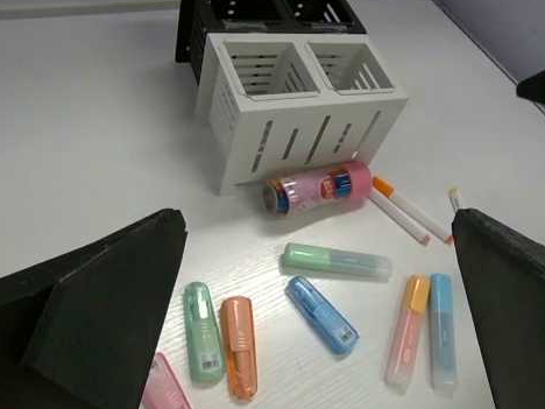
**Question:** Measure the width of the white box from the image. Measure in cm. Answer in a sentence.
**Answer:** To fit around the white box, the fingers should spread 14.4 cm.

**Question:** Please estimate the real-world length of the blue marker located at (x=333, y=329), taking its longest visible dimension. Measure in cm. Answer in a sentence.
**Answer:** Based on the photo, the length of the blue marker located at (x=333, y=329) is estimated at 8.4 cm.

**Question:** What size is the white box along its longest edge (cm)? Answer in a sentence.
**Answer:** Measured end to end, the white box is approximately 22.8 cm.

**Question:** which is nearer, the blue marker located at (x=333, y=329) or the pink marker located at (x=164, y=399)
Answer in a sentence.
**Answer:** Of the blue marker located at (x=333, y=329) and the pink marker located at (x=164, y=399), the lower depth value goes to the pink marker.

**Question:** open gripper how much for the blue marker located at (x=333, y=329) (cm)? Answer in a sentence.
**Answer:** Side to side, the width of the blue marker located at (x=333, y=329) is about 2.6 cm.

